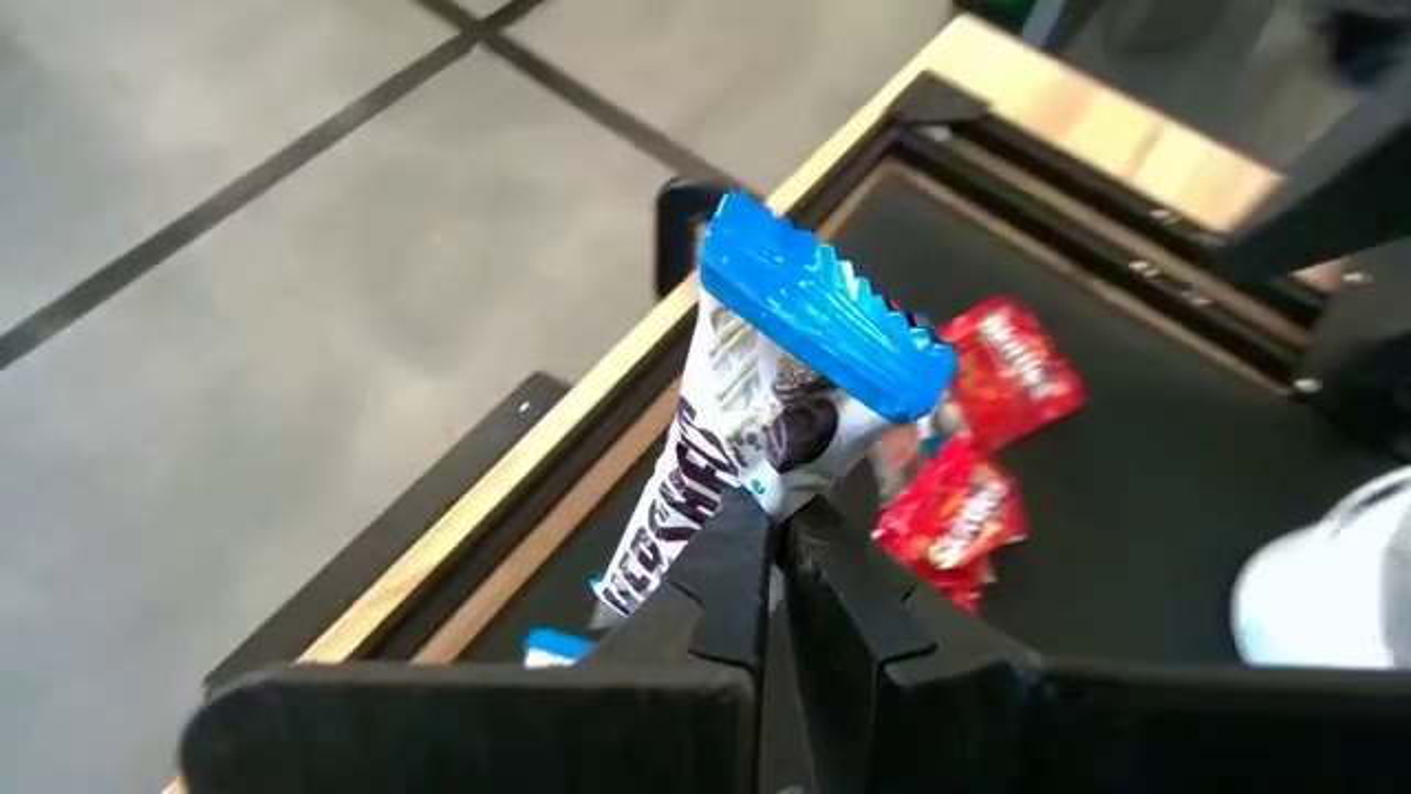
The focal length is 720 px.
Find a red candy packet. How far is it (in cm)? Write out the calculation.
Pixel: (1017, 389)
Edges: (967, 314), (1027, 434)
Size in pixels = sqrt((1027 - 967)^2 + (434 - 314)^2) = 134 px
True size: about 8.2 cm
Depth = focal length * true size / size in pixels = 720 * 8.2 / 134 = 44.1 cm
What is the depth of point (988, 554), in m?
0.397
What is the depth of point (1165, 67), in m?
1.772
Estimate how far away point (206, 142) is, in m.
1.677
